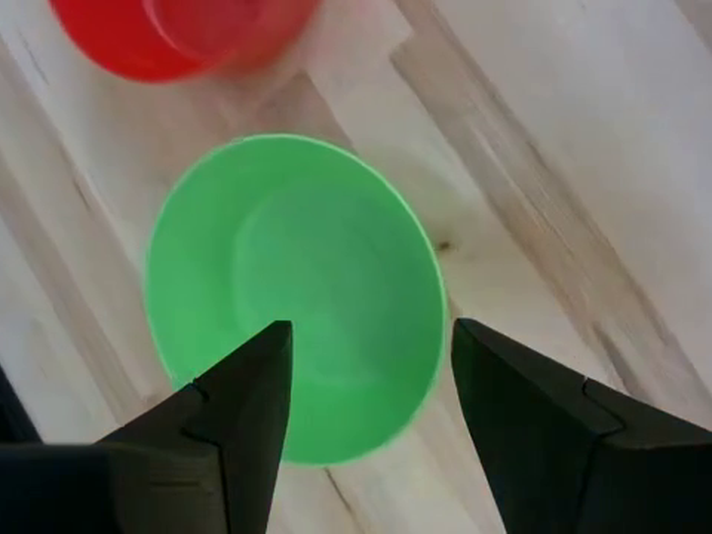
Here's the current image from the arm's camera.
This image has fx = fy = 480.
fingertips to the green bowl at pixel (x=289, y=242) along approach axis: 106 mm
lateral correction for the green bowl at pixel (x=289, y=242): left
